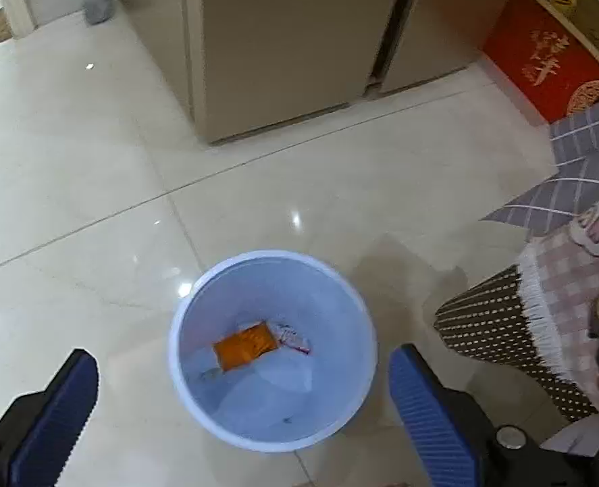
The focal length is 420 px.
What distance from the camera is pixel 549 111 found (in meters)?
1.136

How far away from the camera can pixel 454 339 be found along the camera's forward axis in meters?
0.497

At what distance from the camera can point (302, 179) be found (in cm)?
89.3

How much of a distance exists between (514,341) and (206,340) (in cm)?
45.4

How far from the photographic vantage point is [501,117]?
3.670 ft

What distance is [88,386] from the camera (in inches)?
3.78

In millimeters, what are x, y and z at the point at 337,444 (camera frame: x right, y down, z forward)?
(76, 354, 676)

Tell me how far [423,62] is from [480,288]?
2.499 feet

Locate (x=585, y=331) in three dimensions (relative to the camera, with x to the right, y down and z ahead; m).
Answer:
(0.262, 0.078, 0.305)

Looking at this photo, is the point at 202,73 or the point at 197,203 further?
the point at 197,203

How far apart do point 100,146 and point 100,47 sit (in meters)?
0.378

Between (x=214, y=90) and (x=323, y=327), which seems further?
(x=214, y=90)

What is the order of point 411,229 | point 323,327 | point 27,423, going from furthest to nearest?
point 411,229
point 323,327
point 27,423

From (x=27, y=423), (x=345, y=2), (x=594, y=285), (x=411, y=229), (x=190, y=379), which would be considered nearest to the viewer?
(x=27, y=423)

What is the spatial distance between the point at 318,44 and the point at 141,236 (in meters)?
0.519

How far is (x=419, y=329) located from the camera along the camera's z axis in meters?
0.792

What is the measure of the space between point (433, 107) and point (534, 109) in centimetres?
43.8

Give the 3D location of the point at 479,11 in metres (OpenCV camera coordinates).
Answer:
(0.507, -0.611, 0.918)

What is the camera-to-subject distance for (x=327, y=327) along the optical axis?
23.90 inches

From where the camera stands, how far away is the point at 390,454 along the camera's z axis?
68.1cm

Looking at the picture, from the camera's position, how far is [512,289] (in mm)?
380

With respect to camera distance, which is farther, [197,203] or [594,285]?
[197,203]

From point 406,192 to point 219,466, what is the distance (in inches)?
27.16
